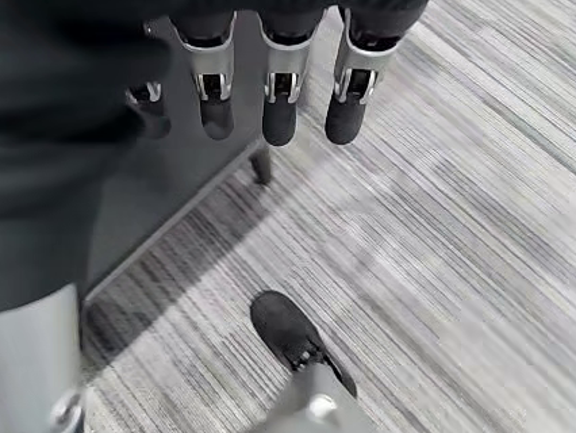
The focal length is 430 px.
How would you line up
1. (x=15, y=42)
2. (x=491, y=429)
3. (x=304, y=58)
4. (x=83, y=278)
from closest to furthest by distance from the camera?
(x=15, y=42)
(x=83, y=278)
(x=304, y=58)
(x=491, y=429)

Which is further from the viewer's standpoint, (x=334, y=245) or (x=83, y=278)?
(x=334, y=245)

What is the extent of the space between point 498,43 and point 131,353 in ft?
2.345

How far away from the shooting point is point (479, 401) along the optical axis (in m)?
0.557

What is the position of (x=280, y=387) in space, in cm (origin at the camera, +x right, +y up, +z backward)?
(-1.0, -23.2, -56.9)

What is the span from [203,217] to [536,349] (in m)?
0.481

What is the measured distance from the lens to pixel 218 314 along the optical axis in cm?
60.1

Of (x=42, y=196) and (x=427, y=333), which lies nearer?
(x=42, y=196)

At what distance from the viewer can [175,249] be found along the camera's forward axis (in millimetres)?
632

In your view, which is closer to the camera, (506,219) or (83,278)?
(83,278)

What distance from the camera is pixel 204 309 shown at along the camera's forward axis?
0.604 metres

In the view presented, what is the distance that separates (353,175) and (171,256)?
0.982ft

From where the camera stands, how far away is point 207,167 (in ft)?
1.362

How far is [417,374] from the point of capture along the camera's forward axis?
1.861 feet

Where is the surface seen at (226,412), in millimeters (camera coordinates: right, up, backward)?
(-84, -266, -564)

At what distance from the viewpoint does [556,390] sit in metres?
0.559

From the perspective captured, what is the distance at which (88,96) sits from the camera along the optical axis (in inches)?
2.42

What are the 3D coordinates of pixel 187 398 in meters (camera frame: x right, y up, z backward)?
(-0.140, -0.253, -0.571)

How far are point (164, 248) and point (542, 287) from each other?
524mm

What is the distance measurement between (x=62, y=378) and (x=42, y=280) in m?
0.026

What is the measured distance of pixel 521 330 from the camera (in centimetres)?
57.8

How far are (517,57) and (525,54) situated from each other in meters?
0.012

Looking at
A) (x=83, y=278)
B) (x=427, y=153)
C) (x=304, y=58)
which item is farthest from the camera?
(x=427, y=153)
